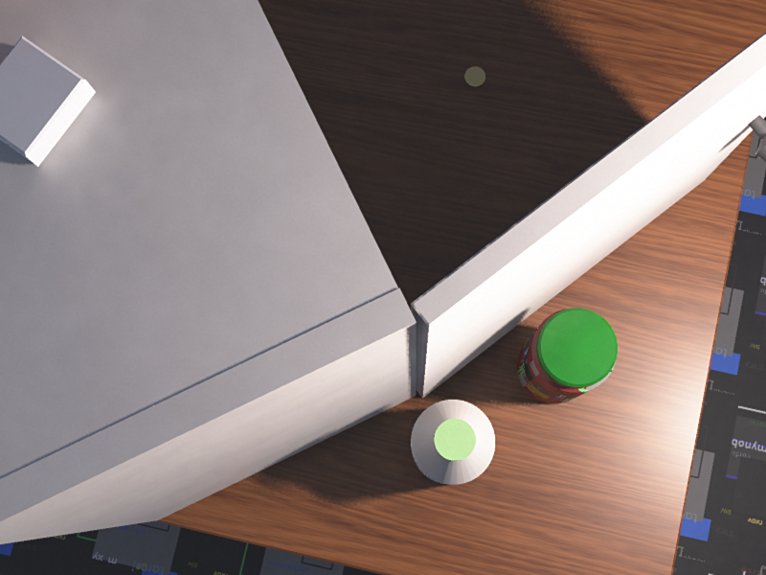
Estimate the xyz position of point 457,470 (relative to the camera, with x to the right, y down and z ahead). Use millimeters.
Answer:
(55, 135, 860)

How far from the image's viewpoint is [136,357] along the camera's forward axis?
0.536 meters

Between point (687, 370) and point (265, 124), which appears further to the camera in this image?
point (687, 370)

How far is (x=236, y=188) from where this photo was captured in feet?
1.797

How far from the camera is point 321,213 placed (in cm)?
54.5

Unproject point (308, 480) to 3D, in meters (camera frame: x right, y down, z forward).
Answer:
(-0.063, 0.164, 0.985)

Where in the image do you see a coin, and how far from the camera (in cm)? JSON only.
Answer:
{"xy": [475, 77], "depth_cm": 103.8}

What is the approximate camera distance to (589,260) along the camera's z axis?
2.945 feet

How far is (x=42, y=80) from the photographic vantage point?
538 millimetres

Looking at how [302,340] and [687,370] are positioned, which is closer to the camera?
[302,340]

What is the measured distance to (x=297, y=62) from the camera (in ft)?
3.434

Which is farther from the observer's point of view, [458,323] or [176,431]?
[458,323]

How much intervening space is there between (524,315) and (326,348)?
0.441m

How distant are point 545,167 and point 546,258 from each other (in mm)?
405

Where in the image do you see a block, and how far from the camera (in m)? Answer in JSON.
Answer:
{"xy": [37, 100], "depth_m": 0.537}

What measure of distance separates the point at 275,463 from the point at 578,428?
25.9 centimetres

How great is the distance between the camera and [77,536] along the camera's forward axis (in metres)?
1.617

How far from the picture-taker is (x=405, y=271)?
1.012 metres

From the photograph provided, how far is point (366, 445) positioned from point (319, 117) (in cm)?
29.3
